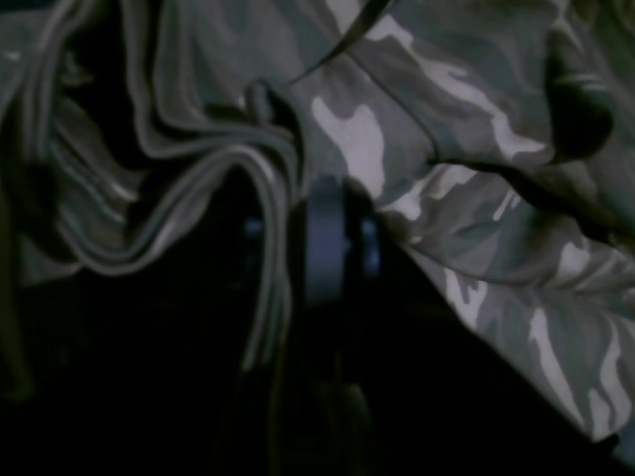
how far apart the surface at (x=10, y=17) and the surface at (x=567, y=82)
In centimeters, please. No need to be exact.
Answer: Roughly 20cm in a straight line.
Between the surface at (x=1, y=16) and the surface at (x=429, y=22), how far is it? In centimeters, please. No need to be exact.
Answer: It comes to 14cm.
The surface at (x=429, y=22) is how far from the camera? In centimeters, please. No need to be exact.
Answer: Roughly 18cm from the viewpoint.
What's the depth of the surface at (x=450, y=26) in this frame? In centimeters, please. No need to be exact.
Answer: Roughly 18cm.
what depth is the surface at (x=491, y=75) at
In centimeters, please. No need to be exact.
Answer: Roughly 18cm from the viewpoint.
How far away from the viewer does the surface at (x=567, y=82) sit? In centimeters, please. No need to be exact.
Answer: I'd estimate 20cm.
distance the surface at (x=603, y=4) and the surface at (x=450, y=26)
In centimeters, please. No need to be exact.
Answer: I get 7cm.
